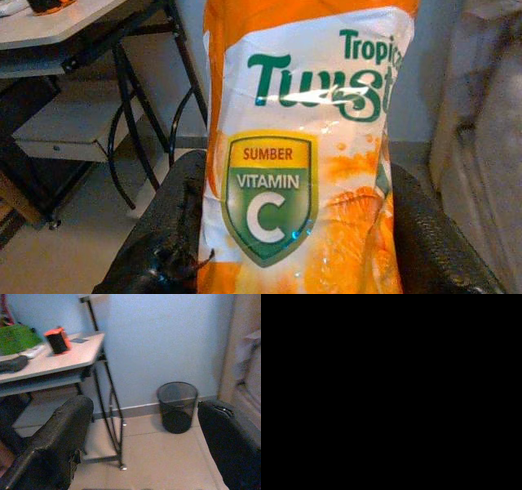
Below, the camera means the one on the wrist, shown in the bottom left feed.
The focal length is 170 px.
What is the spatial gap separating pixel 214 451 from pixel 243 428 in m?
0.023

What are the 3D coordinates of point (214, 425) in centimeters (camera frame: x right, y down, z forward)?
(4.0, 1.6, 8.0)

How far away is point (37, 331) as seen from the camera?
2.943ft

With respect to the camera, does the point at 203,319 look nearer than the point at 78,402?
No

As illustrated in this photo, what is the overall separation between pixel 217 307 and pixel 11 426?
126.2 centimetres

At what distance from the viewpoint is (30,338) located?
820 millimetres

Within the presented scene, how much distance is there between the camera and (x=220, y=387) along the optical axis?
1058 millimetres

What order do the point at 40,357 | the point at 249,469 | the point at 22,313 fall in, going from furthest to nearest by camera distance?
1. the point at 22,313
2. the point at 40,357
3. the point at 249,469

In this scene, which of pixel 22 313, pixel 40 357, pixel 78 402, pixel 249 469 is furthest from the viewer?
pixel 22 313

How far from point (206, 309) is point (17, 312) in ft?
3.212

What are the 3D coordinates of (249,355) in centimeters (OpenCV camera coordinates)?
(55.6, -17.4, 78.3)

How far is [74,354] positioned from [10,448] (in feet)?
2.241

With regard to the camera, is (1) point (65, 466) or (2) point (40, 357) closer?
(1) point (65, 466)

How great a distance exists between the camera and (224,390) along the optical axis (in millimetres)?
1012

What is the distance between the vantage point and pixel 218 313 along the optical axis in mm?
870

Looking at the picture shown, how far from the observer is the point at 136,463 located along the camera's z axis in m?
0.938

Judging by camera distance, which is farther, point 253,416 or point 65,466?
point 253,416

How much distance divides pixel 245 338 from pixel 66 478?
2.975 ft

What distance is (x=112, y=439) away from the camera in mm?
836

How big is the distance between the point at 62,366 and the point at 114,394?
563 mm

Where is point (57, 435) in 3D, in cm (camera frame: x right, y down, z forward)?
(-2.9, 1.7, 6.3)

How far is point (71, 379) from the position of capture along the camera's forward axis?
59.5 cm

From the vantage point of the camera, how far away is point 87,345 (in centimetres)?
69.0
